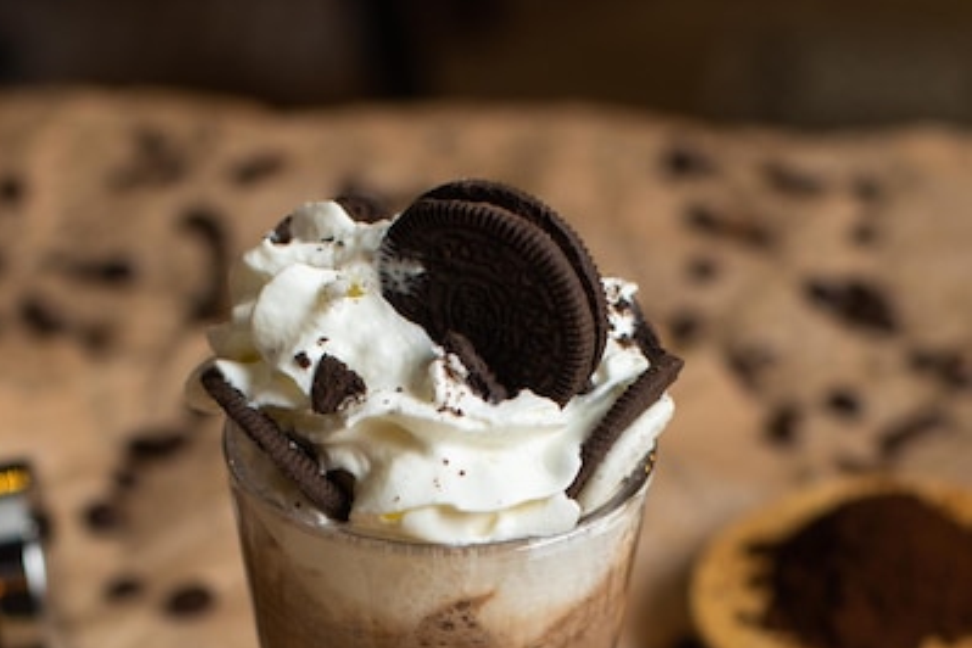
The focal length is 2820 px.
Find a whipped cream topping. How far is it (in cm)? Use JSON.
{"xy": [420, 393], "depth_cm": 52.1}
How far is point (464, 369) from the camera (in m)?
0.52
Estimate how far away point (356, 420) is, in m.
0.52
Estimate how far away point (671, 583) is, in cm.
80.3
